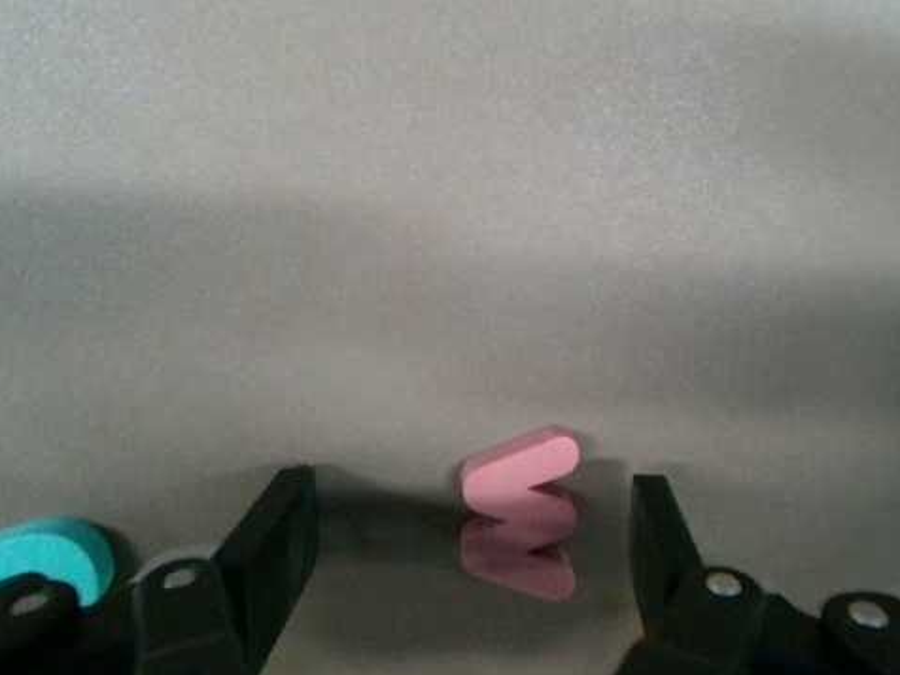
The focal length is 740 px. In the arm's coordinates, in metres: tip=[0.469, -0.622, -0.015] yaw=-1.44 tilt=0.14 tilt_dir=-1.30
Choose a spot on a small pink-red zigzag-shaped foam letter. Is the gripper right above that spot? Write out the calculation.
Small pink-red zigzag-shaped foam letter: at (520, 471)
Spot straight below the gripper: (472, 525)
Gap right in the picture ~ 0.009 m
Gap up in the picture ~ 0.017 m
Picture right, in the arm's axes = (cos(yaw), sin(yaw)) = (cos(-1.44), sin(-1.44)) = (0.130, -0.991)
Picture up, in the arm's axes = (-sin(yaw), cos(yaw)) = (0.991, 0.130)
Move = gap right * picture right + gap up * picture up = 0.009 * (0.130, -0.991) + 0.017 * (0.991, 0.130) = (0.018, -0.007) m
Goal = tip + move = (0.469, -0.622) + (0.018, -0.007) = (0.487, -0.629) m
Length of the move = sqrt(0.018**2 + (-0.007)**2) = 0.019 m
Lined up (within 0.02 m)? 0.019 < 0.02, so yes
